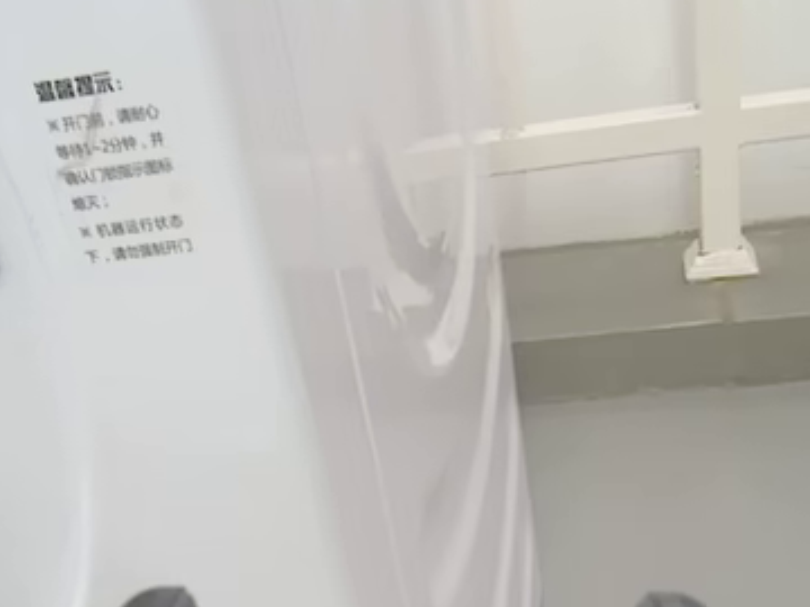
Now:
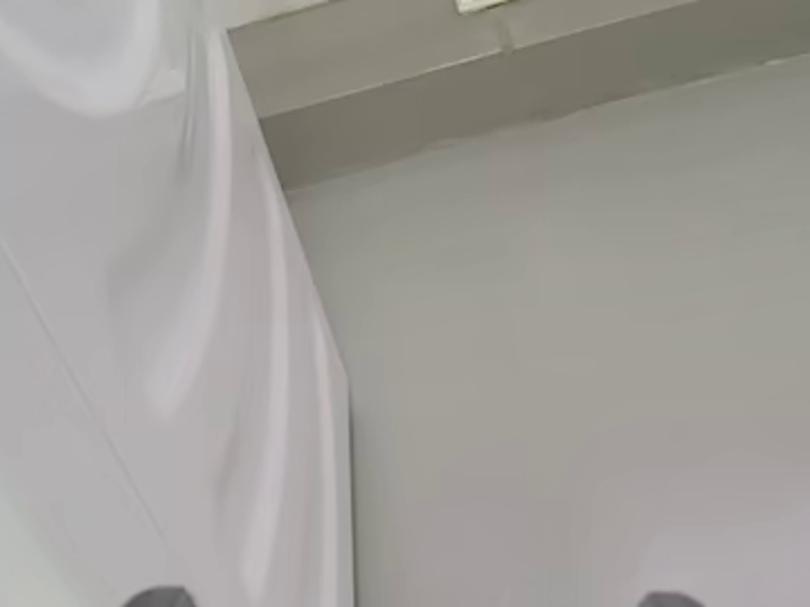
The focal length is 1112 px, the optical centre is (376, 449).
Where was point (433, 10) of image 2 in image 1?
[663, 273]
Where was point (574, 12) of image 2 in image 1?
[794, 298]
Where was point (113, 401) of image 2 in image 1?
out of view
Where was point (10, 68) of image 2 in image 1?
[395, 348]
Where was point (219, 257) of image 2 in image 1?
[478, 486]
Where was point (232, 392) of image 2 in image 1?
[472, 603]
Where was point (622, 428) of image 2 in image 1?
out of view
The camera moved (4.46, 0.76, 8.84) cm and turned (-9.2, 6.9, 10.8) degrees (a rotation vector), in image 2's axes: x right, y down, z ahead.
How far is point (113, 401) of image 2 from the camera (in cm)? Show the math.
Match in image 1: out of view, so can't triangulate
Depth by eye ≈ 31.7 cm
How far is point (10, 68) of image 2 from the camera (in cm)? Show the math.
Match in image 1: (395, 348)
Lens distortion: small
Corrected for the turn = (395, 348) rotated by (9.2, -6.9, -10.8) degrees = (223, 174)
Parallax in x = 223 - 10 = 213 px
Pixels from centre = 223 - 376 = -153 px
Depth = (focal length * move right - pixels from centre * move ahead) / parallax = (1112 * 4.46 - (-153) * 8.84) / 213 = (4959.52 - (-1352.52)) / 213 = 6312.04 / 213 = 29.6 cm
